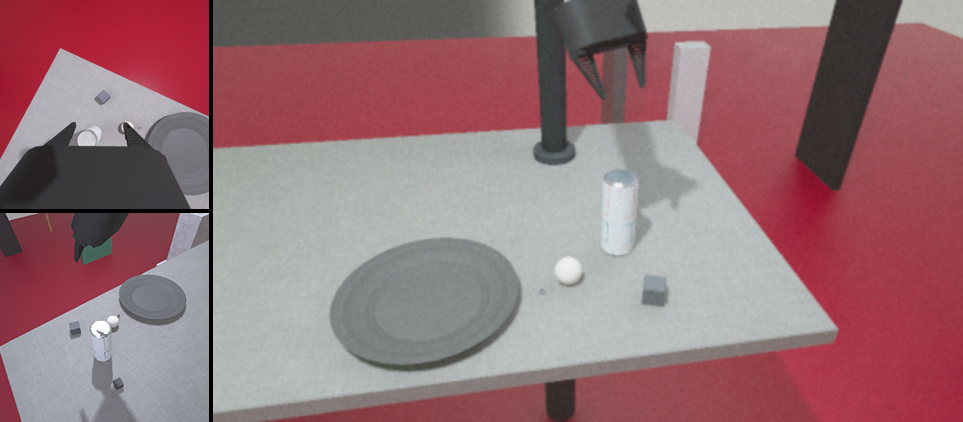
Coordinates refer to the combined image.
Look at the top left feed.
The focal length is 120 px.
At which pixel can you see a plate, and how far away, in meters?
[185,149], 0.409 meters

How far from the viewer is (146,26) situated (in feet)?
4.549

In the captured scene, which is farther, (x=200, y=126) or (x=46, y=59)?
(x=46, y=59)

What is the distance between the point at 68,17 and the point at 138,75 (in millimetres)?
1044

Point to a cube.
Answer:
(103,96)

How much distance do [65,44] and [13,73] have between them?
67.3 cm

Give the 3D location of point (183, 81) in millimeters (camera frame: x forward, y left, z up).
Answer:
(1307, -826, 240)

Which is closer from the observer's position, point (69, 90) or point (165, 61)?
point (69, 90)

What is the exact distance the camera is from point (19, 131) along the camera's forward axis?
1.472 feet

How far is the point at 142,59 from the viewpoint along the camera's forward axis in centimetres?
135.3

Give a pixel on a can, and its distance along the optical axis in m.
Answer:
[89,136], 0.301 m

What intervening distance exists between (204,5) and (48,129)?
78.24 inches

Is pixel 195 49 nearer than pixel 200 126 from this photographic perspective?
No

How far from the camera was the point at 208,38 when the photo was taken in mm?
1335

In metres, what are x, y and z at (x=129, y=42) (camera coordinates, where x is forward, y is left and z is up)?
(1.380, -0.278, 0.690)

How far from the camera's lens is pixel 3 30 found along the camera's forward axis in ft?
4.844

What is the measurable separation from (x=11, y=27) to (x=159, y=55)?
5.684ft

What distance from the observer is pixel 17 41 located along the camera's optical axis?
57.21 inches

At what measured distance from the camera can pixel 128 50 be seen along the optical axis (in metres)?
1.371

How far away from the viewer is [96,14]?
56.40 inches
